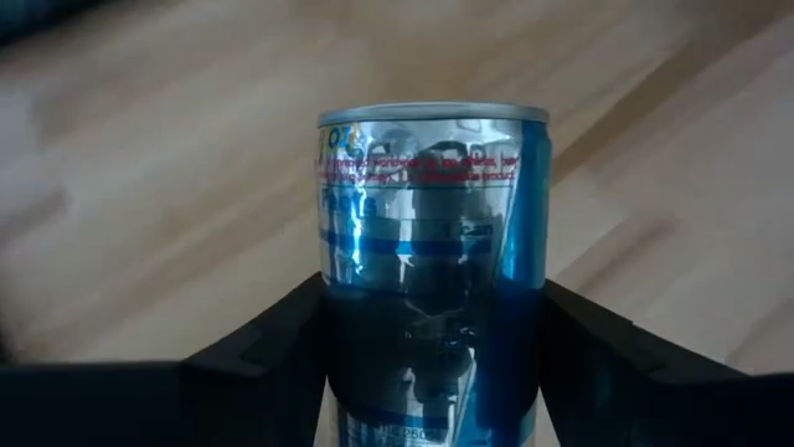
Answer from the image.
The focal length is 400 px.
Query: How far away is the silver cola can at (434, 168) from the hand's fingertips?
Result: 5.0 centimetres
